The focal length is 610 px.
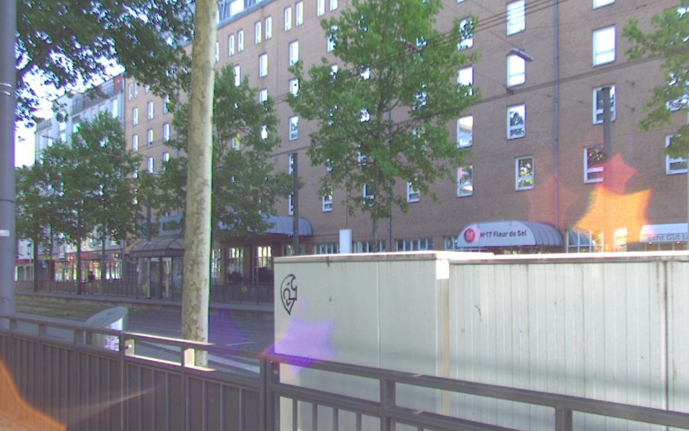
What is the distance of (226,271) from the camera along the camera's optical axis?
173 feet

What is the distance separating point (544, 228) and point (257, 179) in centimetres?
1469

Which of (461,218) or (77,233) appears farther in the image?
(77,233)

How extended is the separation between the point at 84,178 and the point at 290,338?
27619 mm

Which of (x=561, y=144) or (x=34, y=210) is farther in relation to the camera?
(x=34, y=210)

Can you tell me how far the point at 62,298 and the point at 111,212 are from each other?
21.8ft

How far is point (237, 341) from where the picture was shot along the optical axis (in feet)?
50.4

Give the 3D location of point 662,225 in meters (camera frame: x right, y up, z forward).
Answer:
(14.24, -0.42, 26.59)

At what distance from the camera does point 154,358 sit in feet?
33.8

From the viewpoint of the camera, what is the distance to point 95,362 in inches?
379

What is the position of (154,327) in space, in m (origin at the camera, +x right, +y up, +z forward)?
(-6.10, -3.54, 19.98)

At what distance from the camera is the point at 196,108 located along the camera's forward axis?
435 centimetres

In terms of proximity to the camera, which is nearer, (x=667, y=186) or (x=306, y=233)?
(x=667, y=186)

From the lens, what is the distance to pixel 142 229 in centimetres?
4204

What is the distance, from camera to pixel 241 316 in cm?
2270

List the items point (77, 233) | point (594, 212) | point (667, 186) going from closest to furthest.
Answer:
point (667, 186) < point (594, 212) < point (77, 233)

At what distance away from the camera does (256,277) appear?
152ft

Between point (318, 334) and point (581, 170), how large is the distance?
1864 cm

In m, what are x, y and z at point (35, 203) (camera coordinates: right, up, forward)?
(-27.38, 0.90, 56.46)

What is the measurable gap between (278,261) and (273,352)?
10.1 m

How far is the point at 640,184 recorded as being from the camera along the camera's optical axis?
90.1ft

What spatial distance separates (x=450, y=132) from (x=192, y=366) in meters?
12.4

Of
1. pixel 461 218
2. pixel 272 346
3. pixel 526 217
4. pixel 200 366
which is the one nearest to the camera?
pixel 200 366
